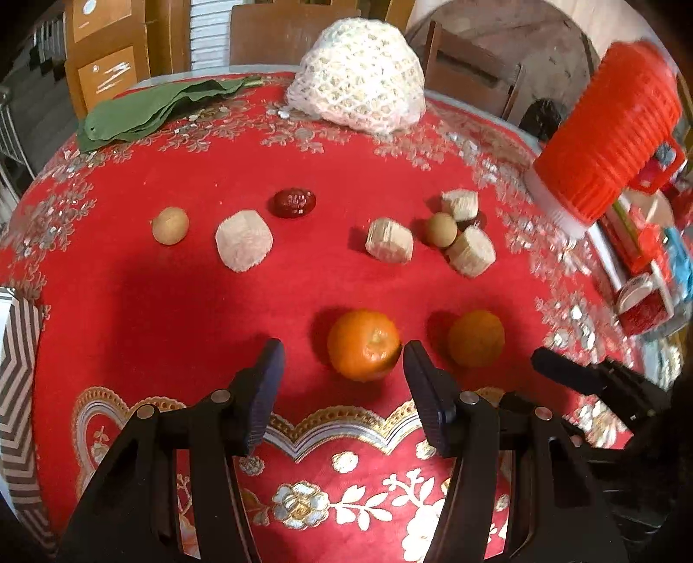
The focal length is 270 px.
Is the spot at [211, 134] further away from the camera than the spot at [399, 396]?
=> yes
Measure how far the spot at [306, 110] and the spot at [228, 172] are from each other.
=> They're about 12.1 cm apart.
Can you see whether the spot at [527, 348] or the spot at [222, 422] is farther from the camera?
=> The spot at [527, 348] is further.
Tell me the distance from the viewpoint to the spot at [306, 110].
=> Close to 23.9 cm.
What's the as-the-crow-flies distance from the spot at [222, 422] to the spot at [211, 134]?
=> Close to 25.6 cm.
